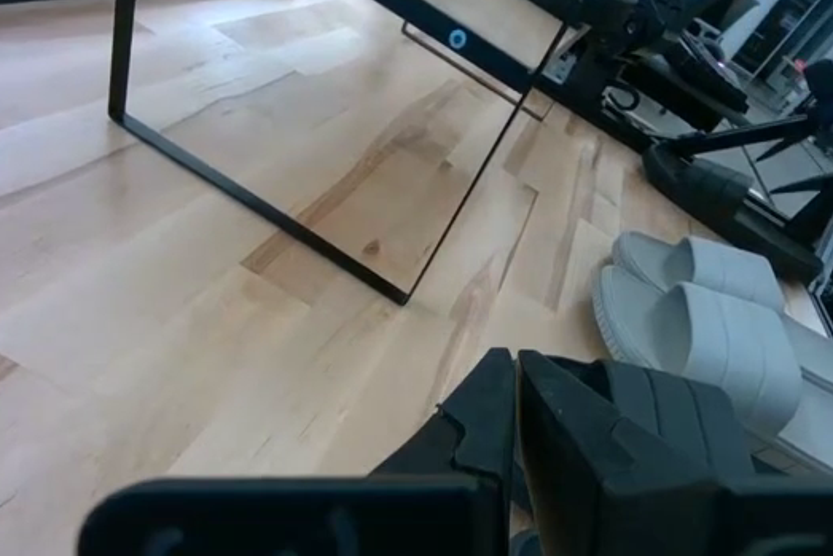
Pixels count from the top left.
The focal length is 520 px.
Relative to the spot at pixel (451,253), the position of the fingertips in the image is lower.
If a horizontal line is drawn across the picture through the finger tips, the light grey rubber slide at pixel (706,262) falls above it.
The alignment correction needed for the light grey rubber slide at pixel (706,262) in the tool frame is 18.3 cm to the right and 7.3 cm down.
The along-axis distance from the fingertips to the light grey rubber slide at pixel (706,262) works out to 30.2 cm.
